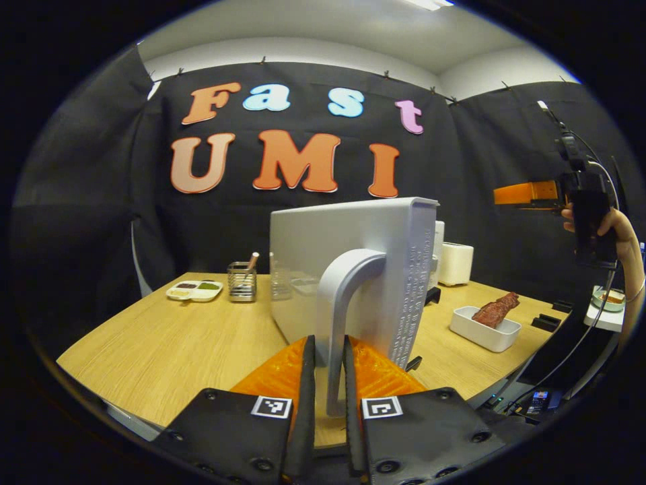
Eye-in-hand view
Depth-wise, the table at pixel (x=166, y=343) or the spot at pixel (x=142, y=223): which comes first? Answer: The table at pixel (x=166, y=343)
Along the viewing direction, how far away is the door handle at pixel (x=341, y=303)? Answer: 11.4 cm
How far off is the white tray at pixel (x=484, y=330) from whoever took this picture? Answer: 27.6 cm
How far is the spot at pixel (x=208, y=376) from where the picture was taken? Answer: 20.5 cm
What is the distance between the camera and the spot at pixel (x=307, y=305)? Answer: 21.5 cm
Work out how far the spot at pixel (x=509, y=222) is from the camera's viewpoint. Answer: 85.5 cm
So how far away from us is the spot at pixel (x=252, y=314) in this picture? Answer: 44.4 cm
